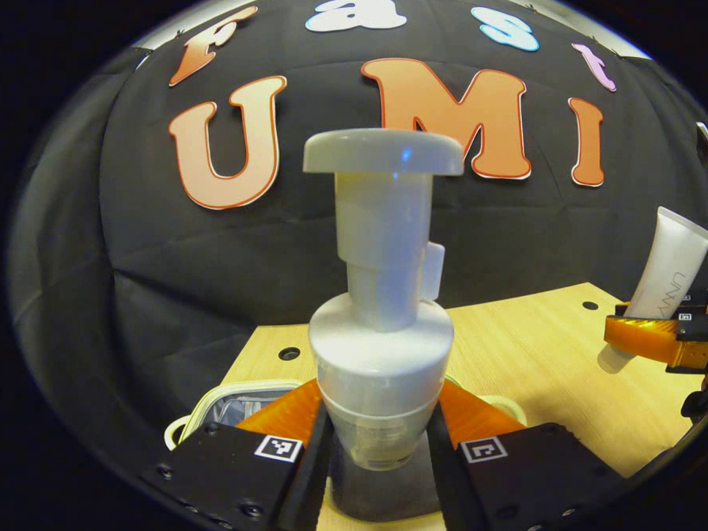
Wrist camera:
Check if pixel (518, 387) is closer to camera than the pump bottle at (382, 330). No.
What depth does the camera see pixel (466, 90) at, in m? Roughly 0.329 metres.
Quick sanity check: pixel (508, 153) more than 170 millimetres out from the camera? Yes.
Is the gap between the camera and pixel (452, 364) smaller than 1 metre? Yes.
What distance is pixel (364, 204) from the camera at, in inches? Roughly 2.4 inches.
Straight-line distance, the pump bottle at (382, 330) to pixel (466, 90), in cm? Roughly 50.7 centimetres.
